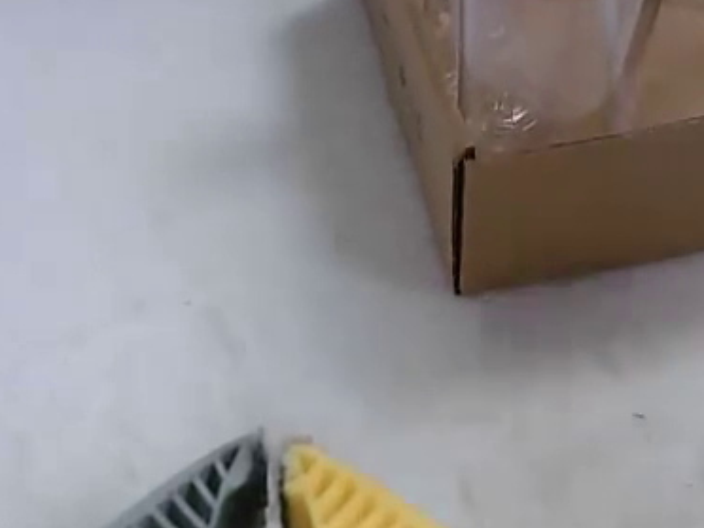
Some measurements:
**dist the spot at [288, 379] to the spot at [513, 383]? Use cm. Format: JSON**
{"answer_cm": 6}

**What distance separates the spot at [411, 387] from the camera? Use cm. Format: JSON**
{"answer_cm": 21}

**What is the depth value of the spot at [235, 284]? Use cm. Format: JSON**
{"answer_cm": 24}

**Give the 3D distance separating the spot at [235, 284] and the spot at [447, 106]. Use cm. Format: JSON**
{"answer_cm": 8}

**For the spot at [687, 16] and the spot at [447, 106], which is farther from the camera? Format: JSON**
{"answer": "spot at [687, 16]"}

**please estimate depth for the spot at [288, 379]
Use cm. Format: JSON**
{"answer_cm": 22}

